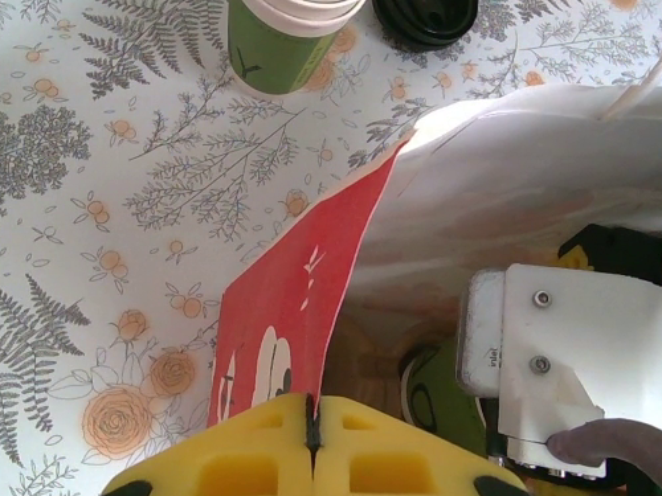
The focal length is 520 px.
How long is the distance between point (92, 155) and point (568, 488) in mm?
327

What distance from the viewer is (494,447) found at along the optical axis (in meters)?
0.159

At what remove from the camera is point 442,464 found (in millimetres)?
69

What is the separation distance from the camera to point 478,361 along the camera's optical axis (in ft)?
0.539

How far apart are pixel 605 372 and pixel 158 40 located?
1.183ft

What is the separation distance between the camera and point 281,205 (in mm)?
372

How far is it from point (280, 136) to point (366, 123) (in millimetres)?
73

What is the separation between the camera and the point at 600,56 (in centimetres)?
50.9

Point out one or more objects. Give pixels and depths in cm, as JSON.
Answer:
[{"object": "takeout coffee", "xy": [442, 396], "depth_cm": 27.2}]

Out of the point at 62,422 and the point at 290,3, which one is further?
the point at 62,422

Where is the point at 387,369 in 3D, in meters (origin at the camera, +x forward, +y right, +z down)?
(0.328, 0.035, 0.076)

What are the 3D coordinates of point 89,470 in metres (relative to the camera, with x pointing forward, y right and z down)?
(0.295, -0.141, 0.130)

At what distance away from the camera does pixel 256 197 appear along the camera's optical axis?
368mm

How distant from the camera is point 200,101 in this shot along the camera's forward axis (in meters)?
0.373

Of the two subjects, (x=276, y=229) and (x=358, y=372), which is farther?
(x=276, y=229)

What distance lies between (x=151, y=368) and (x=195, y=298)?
2.03 inches

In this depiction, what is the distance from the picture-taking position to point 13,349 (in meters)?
0.298

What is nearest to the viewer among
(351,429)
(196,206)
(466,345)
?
(351,429)
